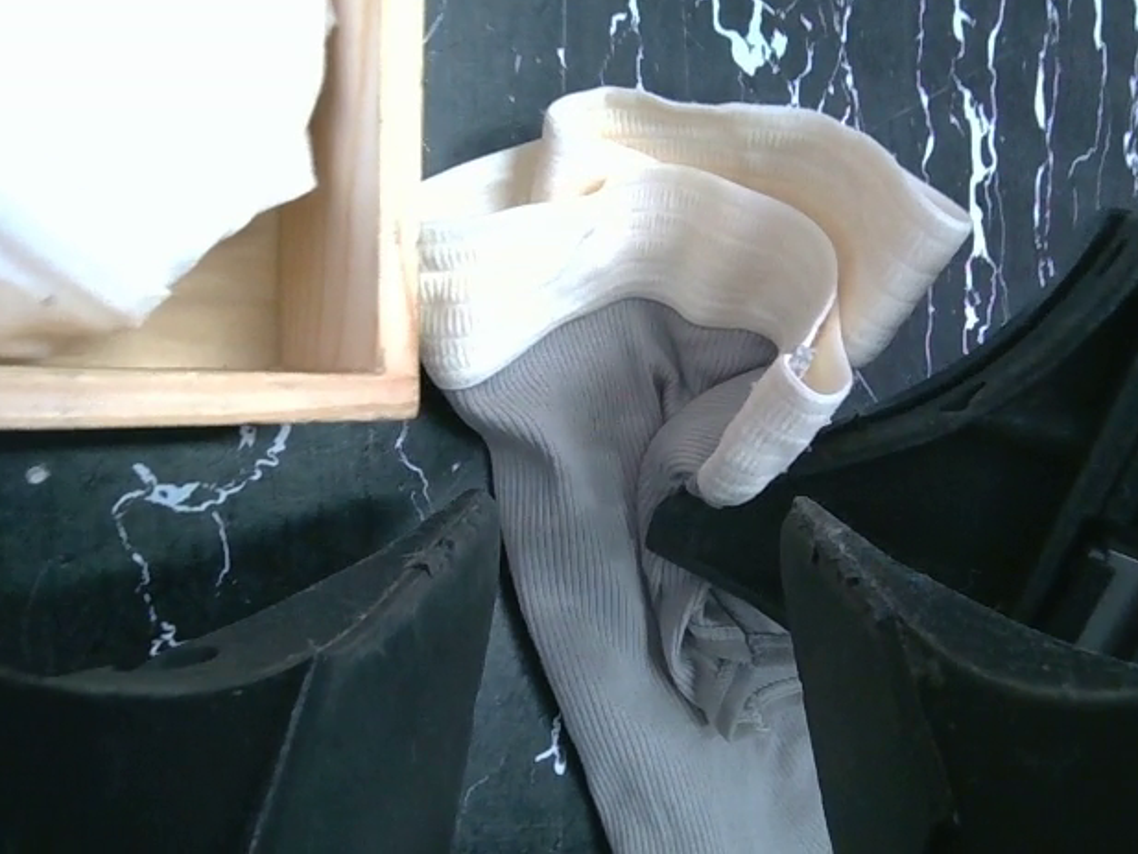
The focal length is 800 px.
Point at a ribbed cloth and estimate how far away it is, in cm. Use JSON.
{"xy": [683, 255], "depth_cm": 16.5}
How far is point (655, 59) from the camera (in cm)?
20.5
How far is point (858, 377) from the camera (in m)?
0.27
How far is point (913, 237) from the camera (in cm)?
14.5
